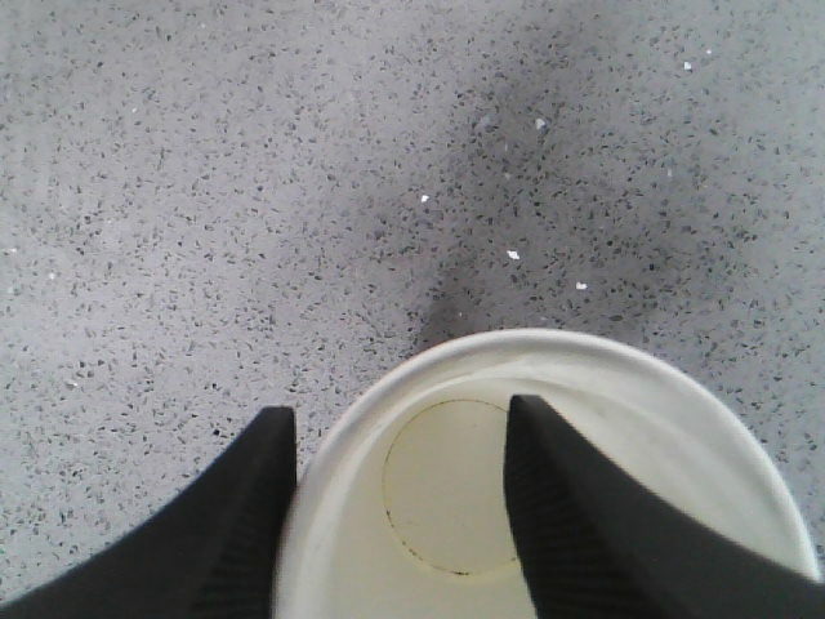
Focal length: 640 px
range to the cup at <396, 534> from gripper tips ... 10.4 centimeters.
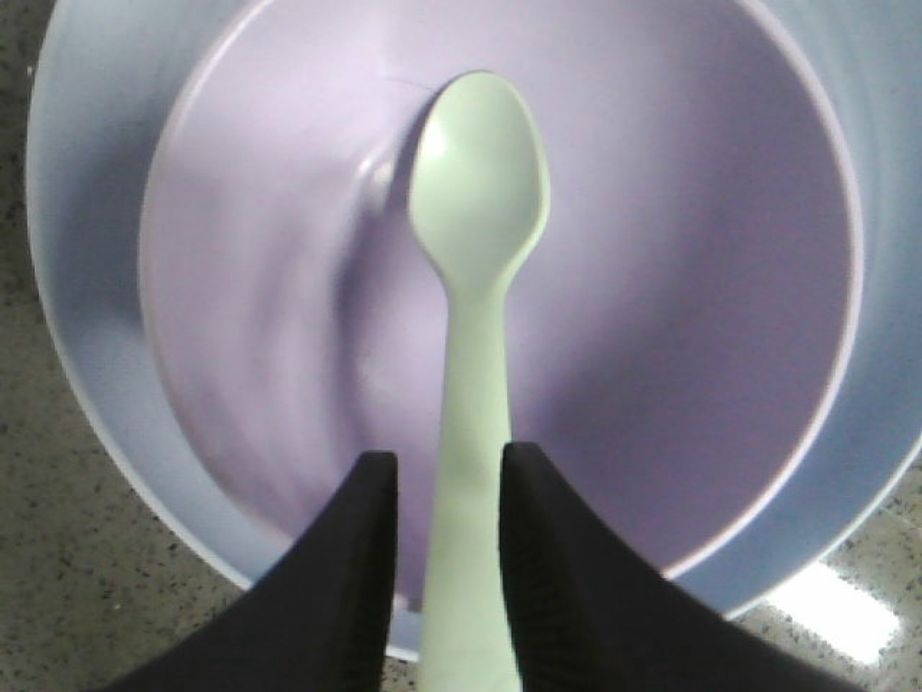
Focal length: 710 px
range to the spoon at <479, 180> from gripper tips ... 7.7 centimeters.
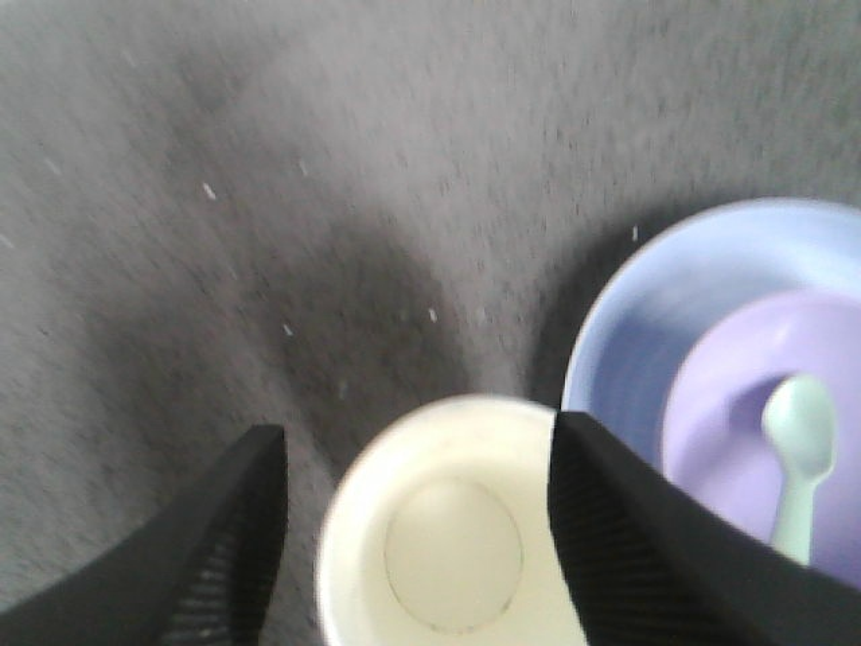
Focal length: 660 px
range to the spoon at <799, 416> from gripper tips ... 23.0 centimeters.
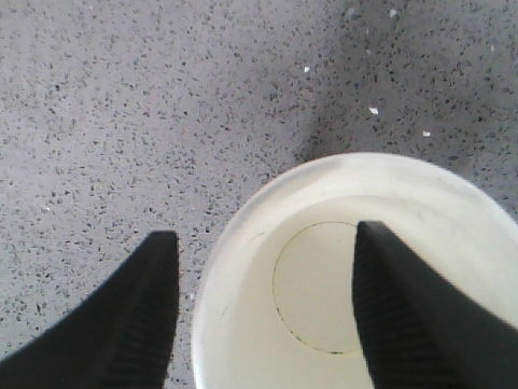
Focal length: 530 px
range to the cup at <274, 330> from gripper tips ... 11.5 centimeters.
